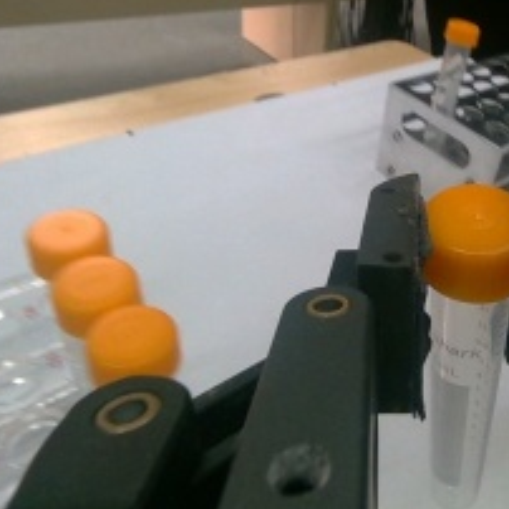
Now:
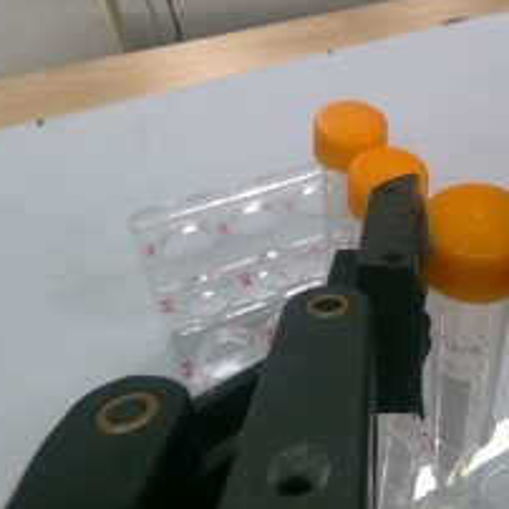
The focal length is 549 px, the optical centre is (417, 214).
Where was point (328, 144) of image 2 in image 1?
[42, 257]
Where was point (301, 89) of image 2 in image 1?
[93, 173]
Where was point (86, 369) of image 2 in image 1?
out of view
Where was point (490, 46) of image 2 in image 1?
[298, 122]
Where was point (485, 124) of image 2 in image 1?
[286, 200]
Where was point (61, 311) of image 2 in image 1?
out of view
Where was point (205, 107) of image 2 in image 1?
out of view
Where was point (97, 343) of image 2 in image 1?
out of view
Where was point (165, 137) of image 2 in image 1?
out of view
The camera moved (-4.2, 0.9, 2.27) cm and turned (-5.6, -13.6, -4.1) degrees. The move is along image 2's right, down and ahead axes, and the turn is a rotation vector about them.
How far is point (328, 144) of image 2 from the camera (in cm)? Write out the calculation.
In image 1: (42, 257)
Lens distortion: small
Without the rotation = (42, 257) rotated by (5.6, 13.6, 4.1) degrees = (209, 182)
Parallax in x = 209 − 328 = -119 px
Pixels from centre = 209 − 417 = -208 px
Depth = (focal length × move right − pixels from centre × move ahead) ÷ parallax = (549 × (-4.2) − (-208) × 2.27) ÷ (-119) = (-2305.8 − (-472.16)) ÷ (-119) = -1833.64 ÷ (-119) = 15.4 cm
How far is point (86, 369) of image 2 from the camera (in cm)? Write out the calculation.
In image 1: out of view, so can't triangulate
Depth by eye ≈ 22.2 cm
